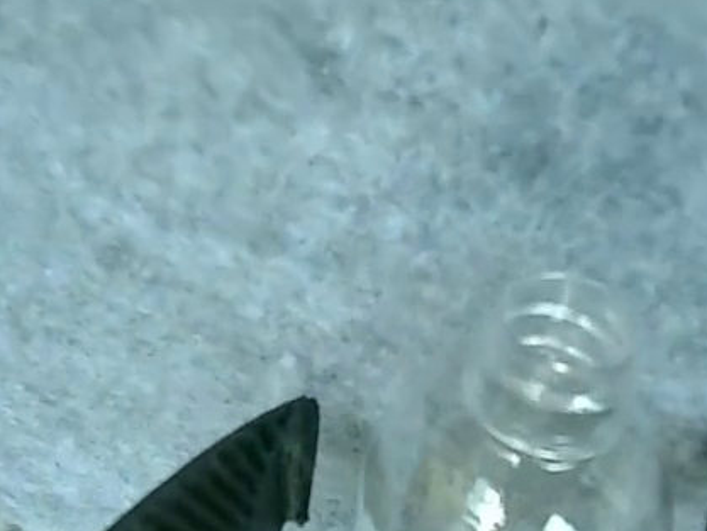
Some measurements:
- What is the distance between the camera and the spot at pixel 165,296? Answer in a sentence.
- The spot at pixel 165,296 appears at a camera distance of 5.3 inches.
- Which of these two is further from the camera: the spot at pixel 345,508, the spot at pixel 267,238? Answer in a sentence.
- For the spot at pixel 345,508 versus the spot at pixel 267,238, the deeper object is the spot at pixel 345,508.
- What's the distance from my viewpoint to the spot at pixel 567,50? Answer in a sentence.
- The camera sees the spot at pixel 567,50 at a depth of 3.4 inches.
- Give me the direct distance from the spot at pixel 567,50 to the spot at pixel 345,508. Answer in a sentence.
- distance from the spot at pixel 567,50 to the spot at pixel 345,508 is roughly 3.7 inches
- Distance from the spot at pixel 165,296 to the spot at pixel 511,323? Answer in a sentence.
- The spot at pixel 511,323 and the spot at pixel 165,296 sit about 2.4 inches from each other.
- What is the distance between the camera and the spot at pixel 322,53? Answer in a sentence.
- The picture puts the spot at pixel 322,53 at a depth of 3.9 inches.
